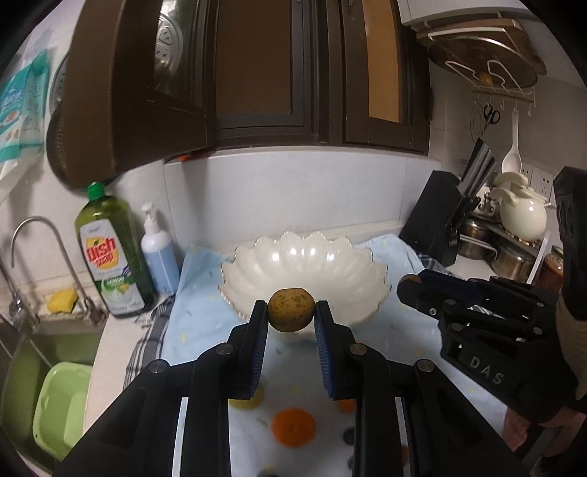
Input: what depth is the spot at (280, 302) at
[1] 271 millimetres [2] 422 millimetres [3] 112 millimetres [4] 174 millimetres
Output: 3
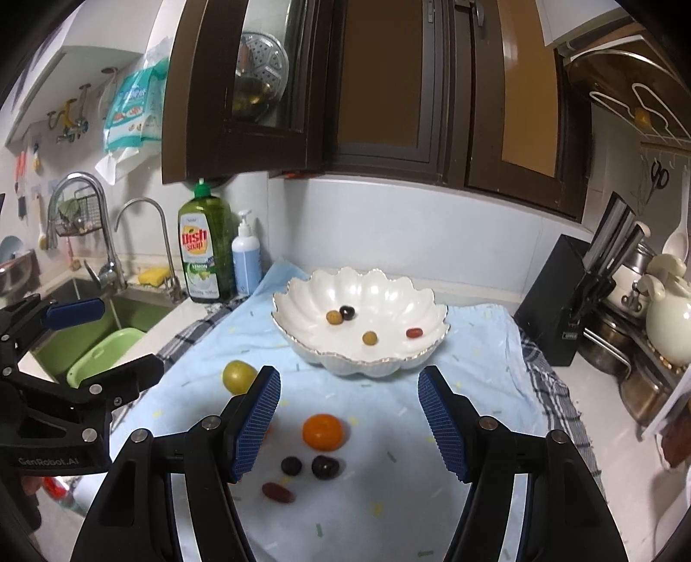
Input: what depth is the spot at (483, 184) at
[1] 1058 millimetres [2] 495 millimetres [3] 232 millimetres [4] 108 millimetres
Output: 2
